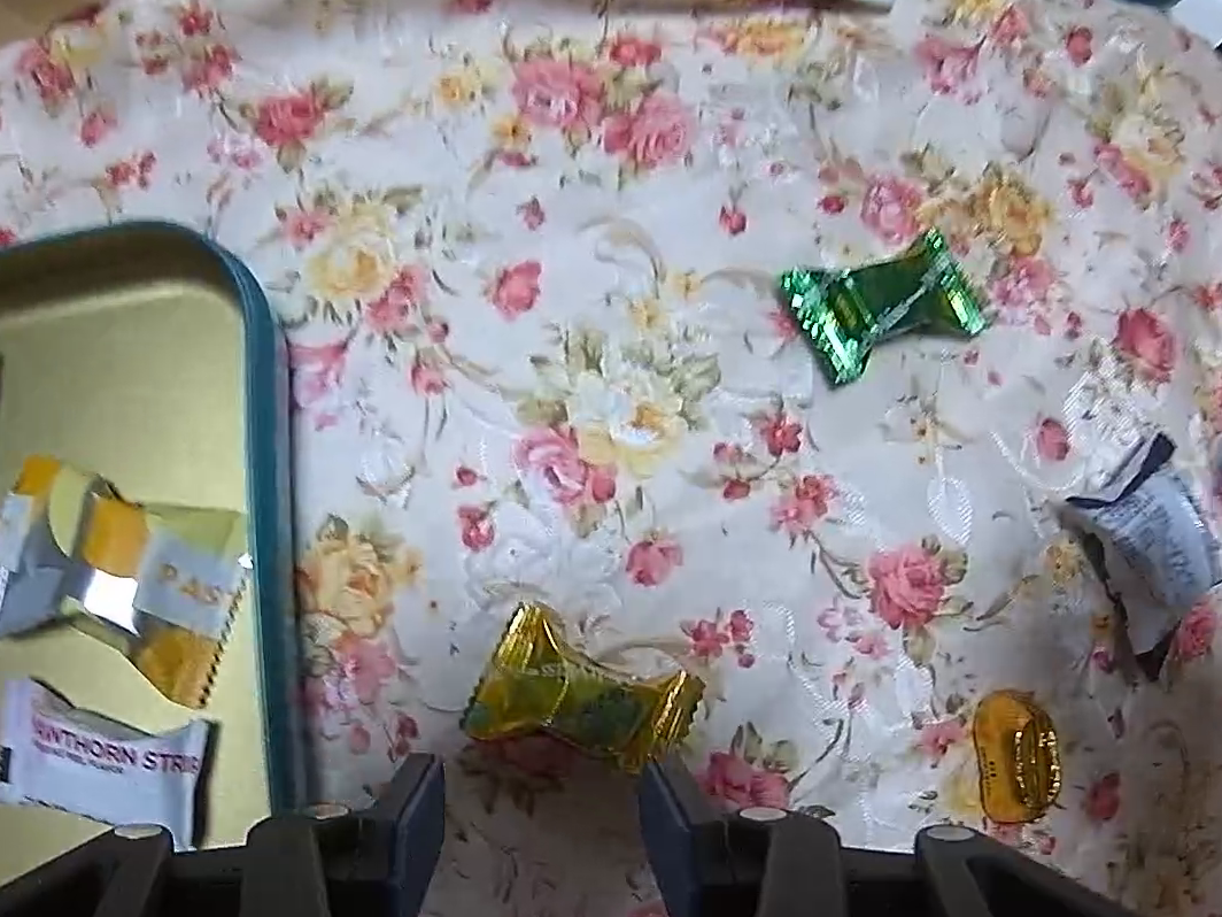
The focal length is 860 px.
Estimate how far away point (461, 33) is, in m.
0.227
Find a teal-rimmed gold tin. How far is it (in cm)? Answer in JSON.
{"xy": [267, 468], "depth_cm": 18.8}
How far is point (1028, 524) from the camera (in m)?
0.214
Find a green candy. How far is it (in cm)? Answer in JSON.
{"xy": [879, 306], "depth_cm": 20.7}
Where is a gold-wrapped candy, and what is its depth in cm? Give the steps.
Position in the image: (580, 707)
Edges: (489, 663), (670, 748)
Apparent size = √((670 - 489)² + (748 - 663)²) = 200 px
True size ≈ 4.9 cm
Depth = focal length × true size / apparent size = 860 × 4.9 / 200 = 21.1 cm
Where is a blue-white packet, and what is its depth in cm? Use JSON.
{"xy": [1146, 542], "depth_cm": 19.3}
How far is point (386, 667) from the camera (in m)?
0.210
